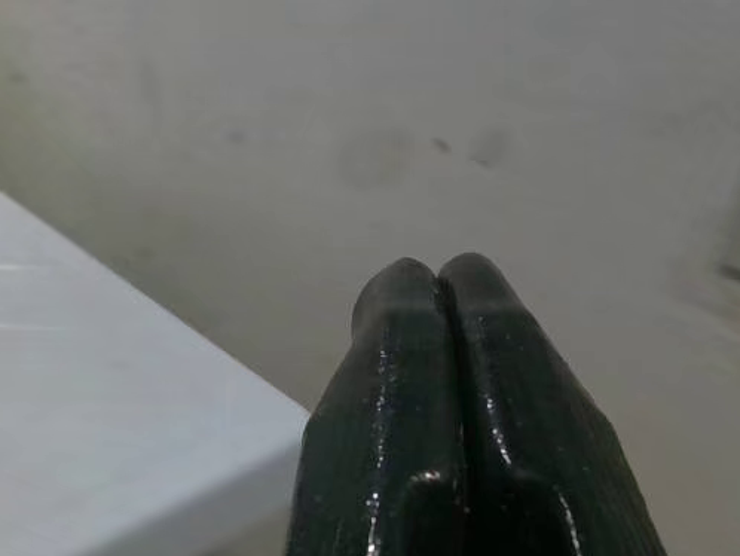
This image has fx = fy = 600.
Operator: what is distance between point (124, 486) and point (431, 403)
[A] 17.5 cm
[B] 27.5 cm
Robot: [B]
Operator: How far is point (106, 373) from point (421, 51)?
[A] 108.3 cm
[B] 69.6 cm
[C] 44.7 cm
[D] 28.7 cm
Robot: [D]
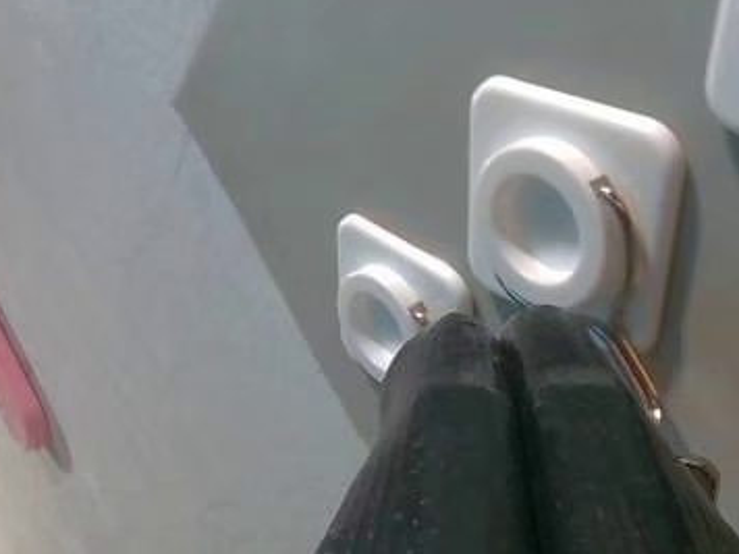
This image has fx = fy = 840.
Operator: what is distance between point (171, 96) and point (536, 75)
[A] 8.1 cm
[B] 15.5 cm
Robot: [B]
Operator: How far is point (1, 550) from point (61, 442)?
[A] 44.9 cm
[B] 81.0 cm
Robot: [A]
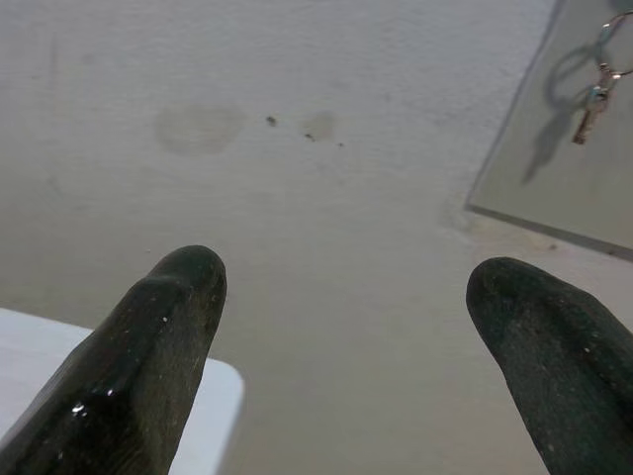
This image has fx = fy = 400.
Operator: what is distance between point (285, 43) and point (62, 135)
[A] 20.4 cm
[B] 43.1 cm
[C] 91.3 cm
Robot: [A]
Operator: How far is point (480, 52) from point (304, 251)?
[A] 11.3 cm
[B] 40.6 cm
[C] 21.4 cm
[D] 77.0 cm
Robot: [C]
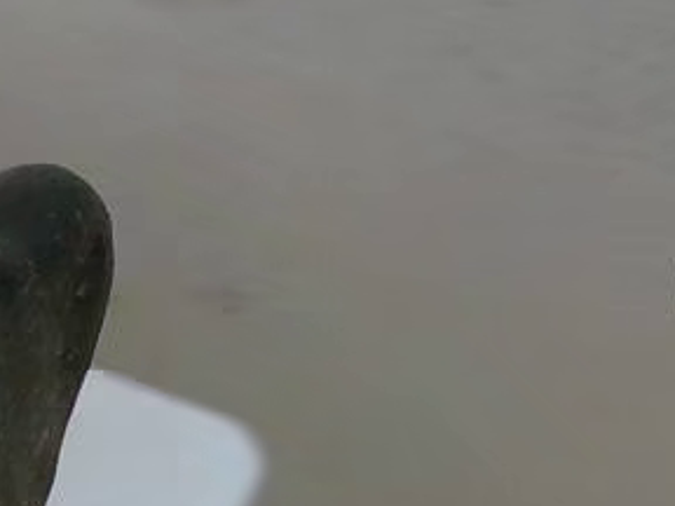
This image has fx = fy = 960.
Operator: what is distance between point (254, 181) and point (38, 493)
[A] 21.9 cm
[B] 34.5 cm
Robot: [B]
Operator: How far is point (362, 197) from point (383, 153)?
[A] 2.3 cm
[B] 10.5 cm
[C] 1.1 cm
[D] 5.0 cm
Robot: [A]
